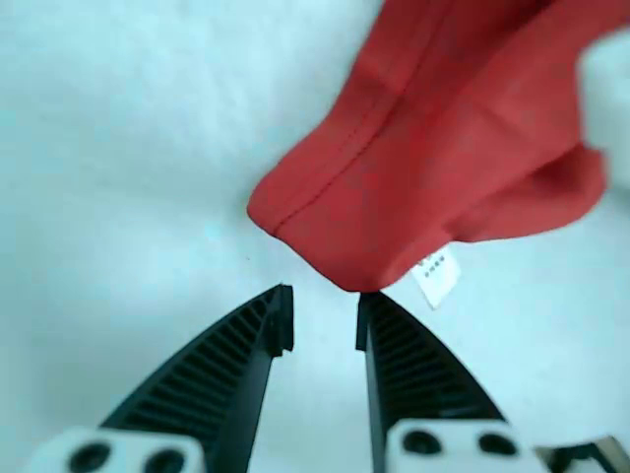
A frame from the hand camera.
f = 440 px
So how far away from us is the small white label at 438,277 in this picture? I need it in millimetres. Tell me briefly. The range from the camera to the small white label at 438,277 is 173 mm.
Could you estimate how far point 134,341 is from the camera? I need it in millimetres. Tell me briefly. From the viewpoint of this photo, point 134,341 is 184 mm away.
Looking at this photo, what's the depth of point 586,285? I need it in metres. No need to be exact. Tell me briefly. From the viewpoint of this photo, point 586,285 is 0.17 m away.
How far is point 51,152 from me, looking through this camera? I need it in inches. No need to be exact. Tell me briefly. Along the camera's viewing axis, point 51,152 is 6 in out.
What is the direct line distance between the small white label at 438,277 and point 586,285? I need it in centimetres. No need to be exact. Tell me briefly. The real-world distance between the small white label at 438,277 and point 586,285 is approximately 6 cm.
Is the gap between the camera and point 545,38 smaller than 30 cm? yes
